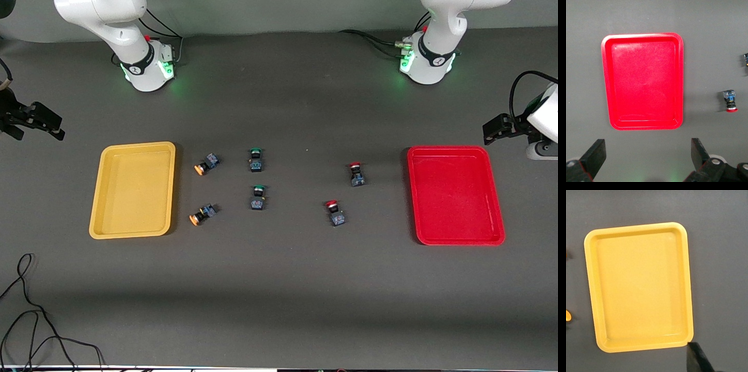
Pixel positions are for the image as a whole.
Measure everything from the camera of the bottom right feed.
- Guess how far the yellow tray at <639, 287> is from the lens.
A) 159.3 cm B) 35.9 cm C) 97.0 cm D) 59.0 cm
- D
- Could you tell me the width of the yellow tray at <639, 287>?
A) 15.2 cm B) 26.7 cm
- B
